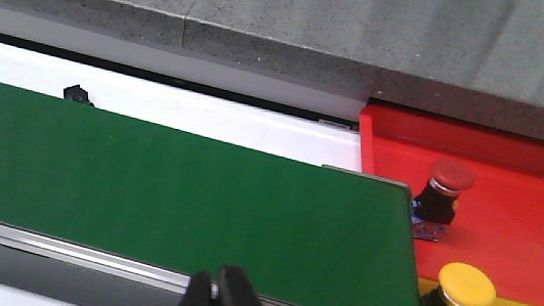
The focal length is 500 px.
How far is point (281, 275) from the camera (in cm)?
34.1
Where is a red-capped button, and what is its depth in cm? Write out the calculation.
Position in the image: (449, 173)
Opposite edges: (431, 175), (473, 175)
Span in pixels = 473 − 431 = 42 px
Physical span ≈ 3.6 cm
Distance from the camera = focal length × physical span / span in pixels = 500 × 3.6 / 42 = 42.9 cm
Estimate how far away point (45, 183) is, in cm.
37.0
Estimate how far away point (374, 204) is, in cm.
40.8
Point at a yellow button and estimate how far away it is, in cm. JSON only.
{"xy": [467, 288], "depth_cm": 34.7}
